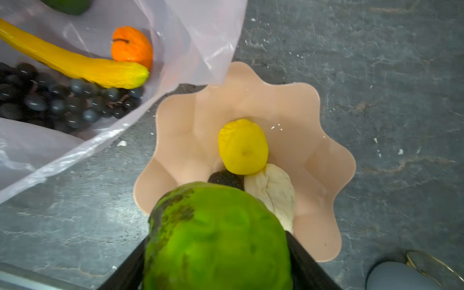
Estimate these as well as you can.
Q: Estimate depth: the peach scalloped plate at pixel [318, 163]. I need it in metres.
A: 0.221 metres
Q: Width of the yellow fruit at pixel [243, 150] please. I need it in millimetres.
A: 57 millimetres
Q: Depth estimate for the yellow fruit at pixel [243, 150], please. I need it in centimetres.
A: 18.9 centimetres
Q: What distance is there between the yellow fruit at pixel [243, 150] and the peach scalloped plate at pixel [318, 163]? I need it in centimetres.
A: 11.2 centimetres
